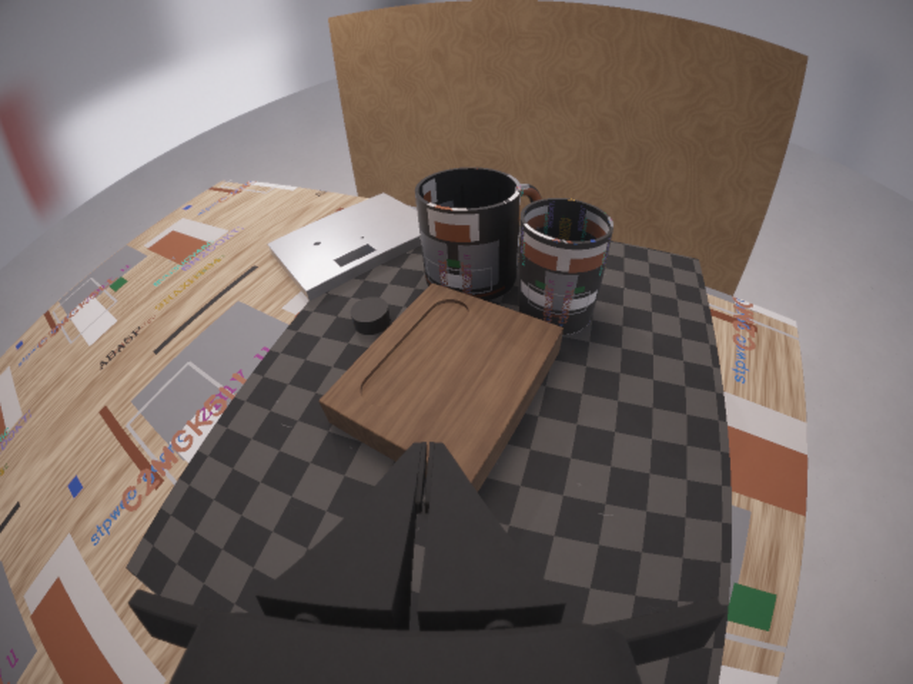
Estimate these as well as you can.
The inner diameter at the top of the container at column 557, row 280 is 2.2 inches.
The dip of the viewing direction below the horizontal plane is 46 degrees.
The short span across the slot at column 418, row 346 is 1.1 inches.
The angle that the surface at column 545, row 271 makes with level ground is 89 degrees.
